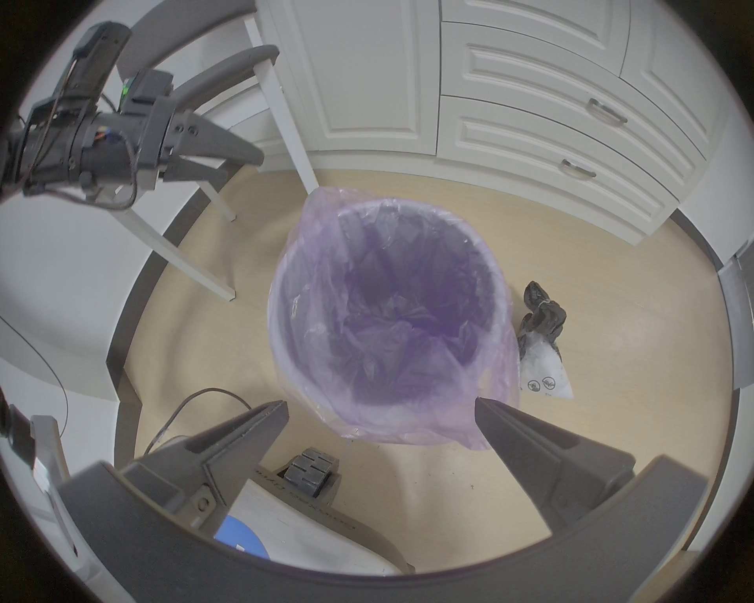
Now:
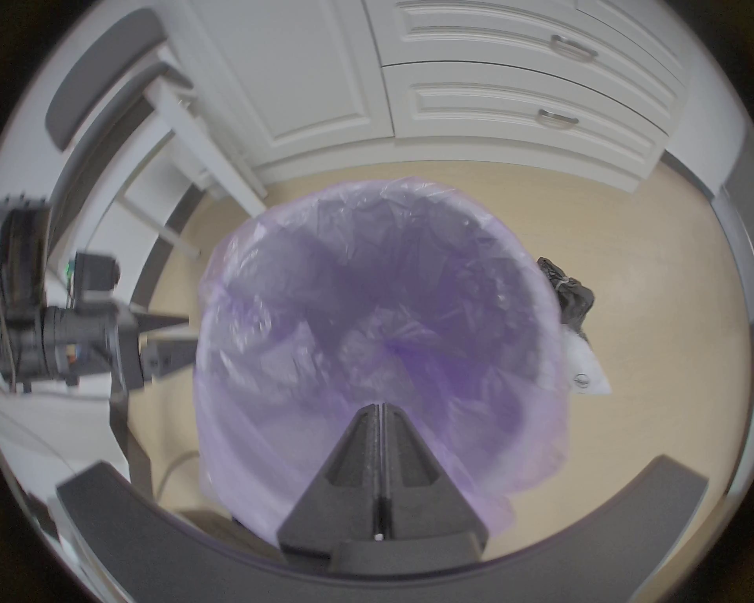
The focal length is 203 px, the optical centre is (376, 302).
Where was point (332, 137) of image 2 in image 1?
[382, 143]
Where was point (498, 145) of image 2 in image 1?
[521, 182]
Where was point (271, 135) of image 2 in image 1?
[328, 127]
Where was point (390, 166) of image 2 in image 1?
[425, 179]
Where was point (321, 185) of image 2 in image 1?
[362, 182]
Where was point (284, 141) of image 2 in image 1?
[339, 136]
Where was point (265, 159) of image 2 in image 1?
[316, 147]
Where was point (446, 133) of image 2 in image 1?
[479, 163]
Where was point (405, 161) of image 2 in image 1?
[439, 178]
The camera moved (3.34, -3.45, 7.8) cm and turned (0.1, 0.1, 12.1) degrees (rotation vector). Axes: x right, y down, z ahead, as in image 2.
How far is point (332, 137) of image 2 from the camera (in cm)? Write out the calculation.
In image 1: (382, 143)
Lens distortion: too large to triangulate
Estimated depth ≈ 44.2 cm
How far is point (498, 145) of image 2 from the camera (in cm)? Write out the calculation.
In image 1: (521, 182)
Lens distortion: too large to triangulate
Estimated depth ≈ 39.1 cm
